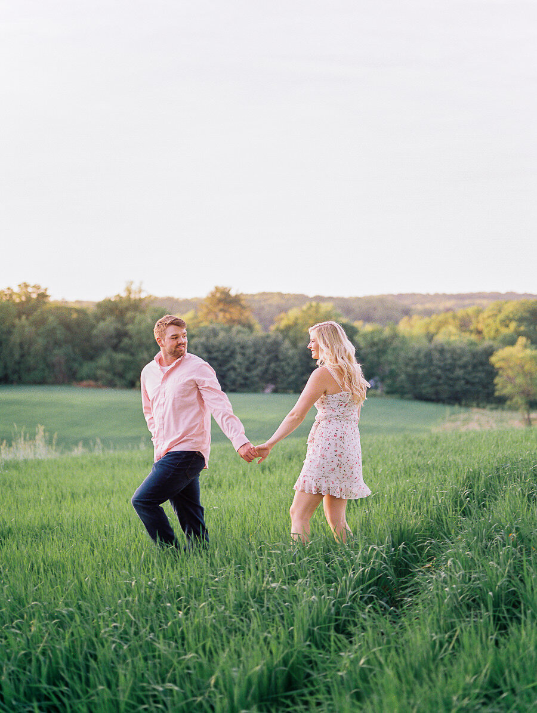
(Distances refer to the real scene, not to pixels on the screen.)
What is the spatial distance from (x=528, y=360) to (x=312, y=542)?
61756 mm

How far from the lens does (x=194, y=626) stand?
10.5ft

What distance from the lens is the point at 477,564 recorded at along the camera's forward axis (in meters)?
3.62

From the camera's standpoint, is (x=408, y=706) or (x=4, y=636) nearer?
(x=408, y=706)

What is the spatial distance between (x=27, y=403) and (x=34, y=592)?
47.2 metres

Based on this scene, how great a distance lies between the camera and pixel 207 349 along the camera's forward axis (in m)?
64.4

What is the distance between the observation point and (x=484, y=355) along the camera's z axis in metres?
64.2

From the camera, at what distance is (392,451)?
10.3 m

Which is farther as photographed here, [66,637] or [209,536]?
[209,536]

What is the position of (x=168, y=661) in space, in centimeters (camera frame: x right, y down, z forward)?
(-49, 151, 295)

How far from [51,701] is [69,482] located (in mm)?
7545

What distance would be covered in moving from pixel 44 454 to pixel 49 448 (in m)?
12.5

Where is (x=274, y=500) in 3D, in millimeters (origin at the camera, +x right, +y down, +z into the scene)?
(62, 1576, 6539)

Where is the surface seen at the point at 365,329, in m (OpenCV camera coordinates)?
(12.53, -3.47, 77.12)

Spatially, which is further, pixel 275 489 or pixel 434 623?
pixel 275 489

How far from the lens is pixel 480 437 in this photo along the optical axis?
37.4 ft

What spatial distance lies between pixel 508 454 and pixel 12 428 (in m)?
35.9

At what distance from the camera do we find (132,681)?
2805 millimetres

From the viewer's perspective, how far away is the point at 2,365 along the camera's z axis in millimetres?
64375

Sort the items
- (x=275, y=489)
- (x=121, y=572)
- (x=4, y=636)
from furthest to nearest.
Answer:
(x=275, y=489)
(x=121, y=572)
(x=4, y=636)

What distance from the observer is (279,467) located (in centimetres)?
972

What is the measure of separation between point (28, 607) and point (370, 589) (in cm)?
209

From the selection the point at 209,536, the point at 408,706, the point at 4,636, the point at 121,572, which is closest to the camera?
the point at 408,706
